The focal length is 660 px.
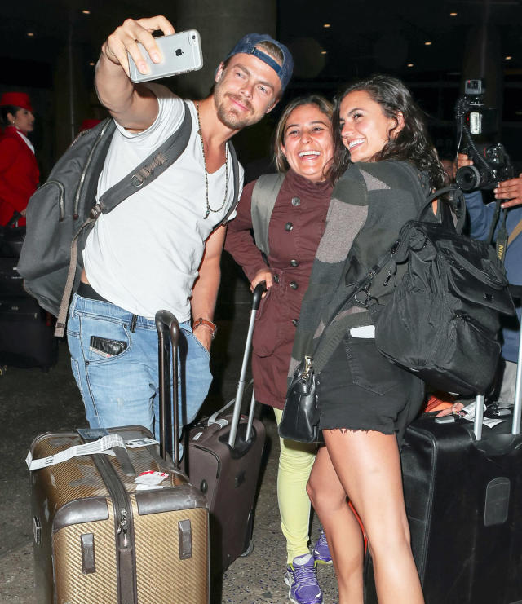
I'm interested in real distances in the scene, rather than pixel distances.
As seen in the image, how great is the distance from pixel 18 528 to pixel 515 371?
264cm

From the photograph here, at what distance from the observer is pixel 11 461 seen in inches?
167

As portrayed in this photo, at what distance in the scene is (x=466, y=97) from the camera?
294cm

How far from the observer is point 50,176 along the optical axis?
2.51 meters

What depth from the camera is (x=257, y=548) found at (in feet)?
10.9

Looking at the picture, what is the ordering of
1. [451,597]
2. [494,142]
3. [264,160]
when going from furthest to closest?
[264,160]
[494,142]
[451,597]

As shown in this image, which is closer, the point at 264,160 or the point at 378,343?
the point at 378,343

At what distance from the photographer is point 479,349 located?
1.93 meters

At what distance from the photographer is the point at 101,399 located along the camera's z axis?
2.39 m

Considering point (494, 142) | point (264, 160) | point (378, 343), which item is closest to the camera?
point (378, 343)

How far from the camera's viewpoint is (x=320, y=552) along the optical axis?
316 cm

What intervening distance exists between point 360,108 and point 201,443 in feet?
4.84

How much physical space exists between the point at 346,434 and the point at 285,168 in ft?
4.54

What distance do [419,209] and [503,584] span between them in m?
1.46

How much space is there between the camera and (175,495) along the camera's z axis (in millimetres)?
1896

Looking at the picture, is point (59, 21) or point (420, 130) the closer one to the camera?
point (420, 130)

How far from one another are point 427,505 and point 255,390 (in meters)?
0.96

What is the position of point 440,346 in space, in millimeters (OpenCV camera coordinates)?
(517, 127, 1899)

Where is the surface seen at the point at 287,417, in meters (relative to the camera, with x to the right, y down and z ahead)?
(0.09, 0.39, 2.21)

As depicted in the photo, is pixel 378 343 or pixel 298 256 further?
pixel 298 256

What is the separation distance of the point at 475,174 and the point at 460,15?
1414 cm

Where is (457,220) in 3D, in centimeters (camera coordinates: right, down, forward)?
(68, -28, 228)

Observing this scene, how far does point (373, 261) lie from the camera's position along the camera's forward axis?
82.9 inches
